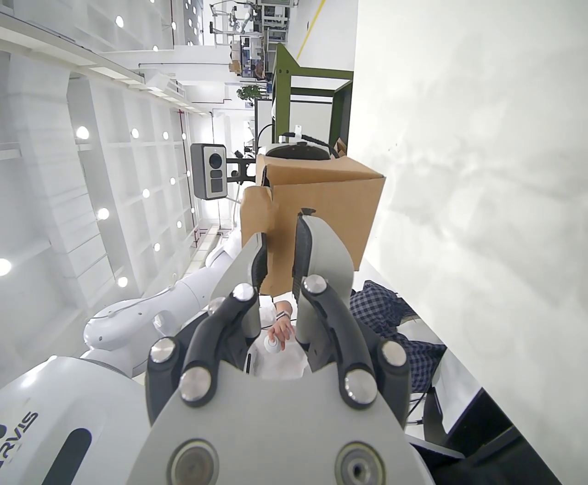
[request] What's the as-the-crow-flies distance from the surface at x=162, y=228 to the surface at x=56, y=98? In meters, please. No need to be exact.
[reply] Best guess: 3.1 metres.
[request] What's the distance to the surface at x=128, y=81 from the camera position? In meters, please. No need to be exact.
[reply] It's about 4.0 metres away.
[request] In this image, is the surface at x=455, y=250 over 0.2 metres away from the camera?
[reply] Yes.
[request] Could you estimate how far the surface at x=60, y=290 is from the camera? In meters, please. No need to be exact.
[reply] The depth is 3.2 metres.
